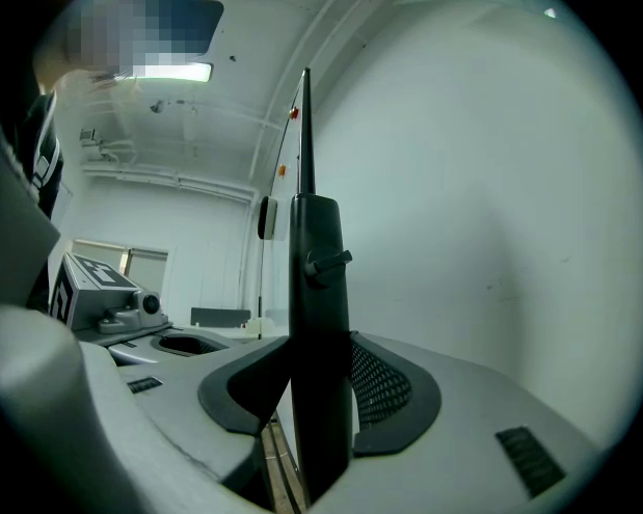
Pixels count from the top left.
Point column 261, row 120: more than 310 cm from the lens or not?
No.
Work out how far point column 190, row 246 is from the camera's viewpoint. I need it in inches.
I'd say 66.8 in.
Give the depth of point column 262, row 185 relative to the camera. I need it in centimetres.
Its depth is about 221.4 cm.
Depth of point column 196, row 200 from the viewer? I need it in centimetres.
Close to 183.3 cm.
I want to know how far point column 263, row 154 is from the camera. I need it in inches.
Depth: 75.4 in.
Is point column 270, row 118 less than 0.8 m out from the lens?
No.
